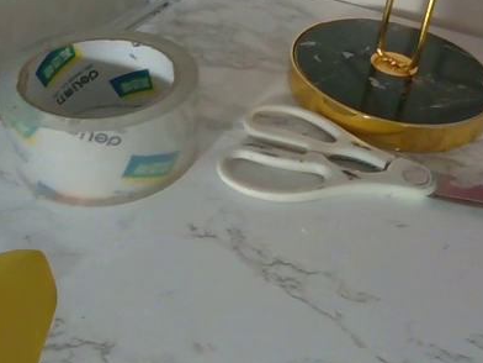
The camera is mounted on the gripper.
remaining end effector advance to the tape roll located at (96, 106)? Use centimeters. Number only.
20

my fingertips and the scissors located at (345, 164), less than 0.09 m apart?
Nope

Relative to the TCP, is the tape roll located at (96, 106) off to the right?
Nope

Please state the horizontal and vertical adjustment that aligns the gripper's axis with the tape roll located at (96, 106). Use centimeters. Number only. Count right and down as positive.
[-13, 6]

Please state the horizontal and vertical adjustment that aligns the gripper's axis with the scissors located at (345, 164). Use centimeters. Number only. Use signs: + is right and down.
[3, 9]

